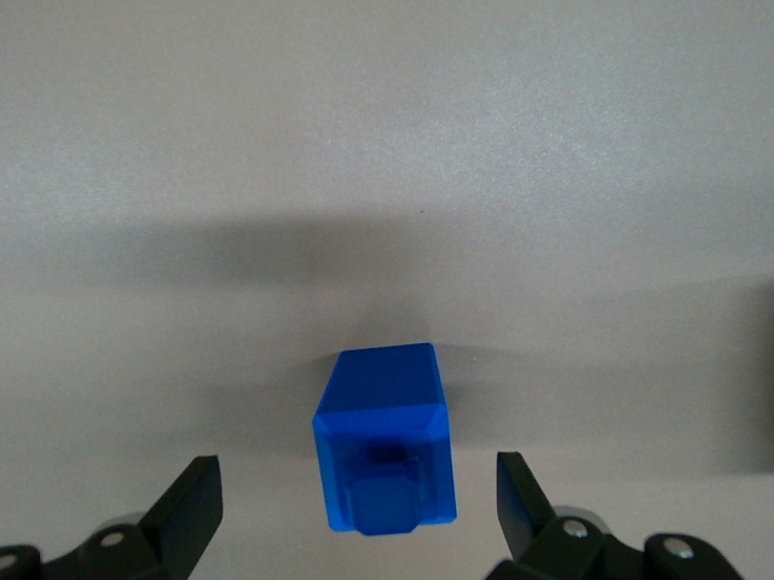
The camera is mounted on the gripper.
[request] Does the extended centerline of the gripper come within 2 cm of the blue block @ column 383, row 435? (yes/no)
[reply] yes
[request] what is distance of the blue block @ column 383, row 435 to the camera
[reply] 15.9 cm
